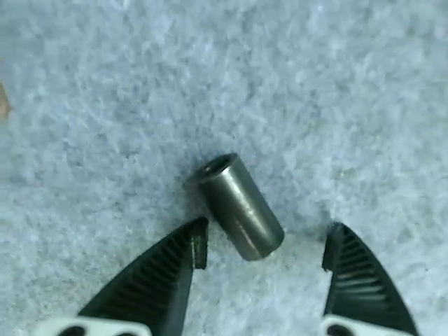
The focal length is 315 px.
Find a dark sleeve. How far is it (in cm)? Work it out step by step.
Position in the image: (241, 205)
Edges: (210, 160), (267, 255)
Apparent span = √((267 - 210)² + (255 - 160)²) = 111 px
Actual span ≈ 3.7 cm
Distance = focal length × actual span / apparent span = 315 × 3.7 / 111 = 10.5 cm
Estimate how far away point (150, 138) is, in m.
0.107
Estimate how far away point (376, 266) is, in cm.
9.3
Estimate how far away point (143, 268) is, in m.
0.093
